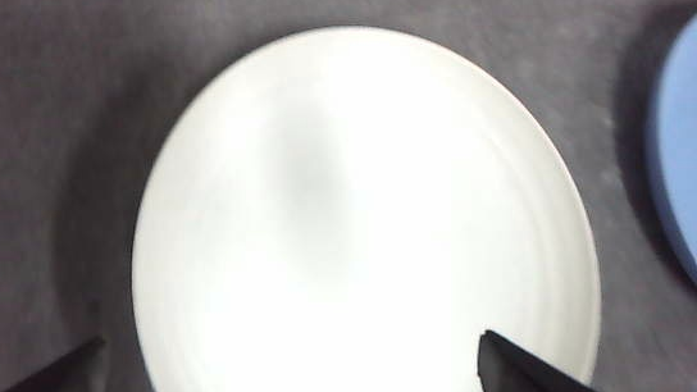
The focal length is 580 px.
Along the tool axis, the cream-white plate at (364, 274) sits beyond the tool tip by 12.8 centimetres.
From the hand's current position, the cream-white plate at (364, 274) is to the right.
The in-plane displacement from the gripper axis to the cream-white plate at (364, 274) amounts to 2.9 centimetres right and 4.7 centimetres down.
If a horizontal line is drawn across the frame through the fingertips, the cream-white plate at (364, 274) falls above it.
